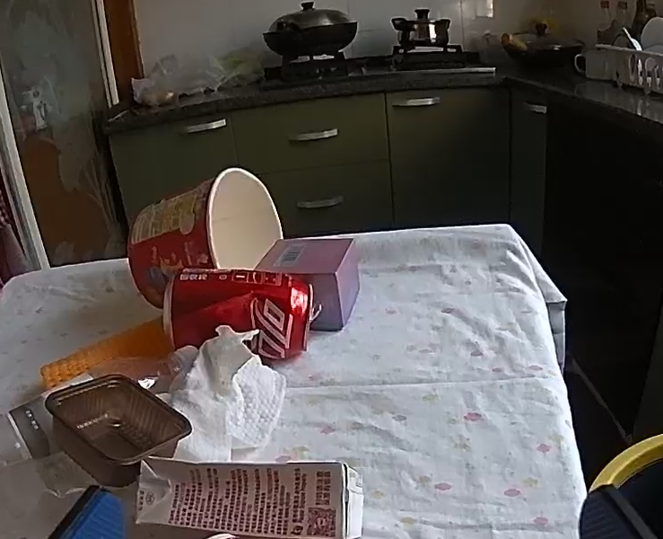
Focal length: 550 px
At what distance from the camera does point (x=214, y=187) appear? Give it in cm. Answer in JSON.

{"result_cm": 46.6}

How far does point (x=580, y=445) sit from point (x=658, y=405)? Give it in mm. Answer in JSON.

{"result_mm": 237}

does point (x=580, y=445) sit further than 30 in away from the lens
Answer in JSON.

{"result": true}

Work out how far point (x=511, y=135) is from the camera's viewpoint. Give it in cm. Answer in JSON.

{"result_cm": 168.2}

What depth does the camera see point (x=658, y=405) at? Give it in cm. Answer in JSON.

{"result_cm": 98.4}

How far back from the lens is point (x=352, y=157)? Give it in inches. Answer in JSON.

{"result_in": 67.5}

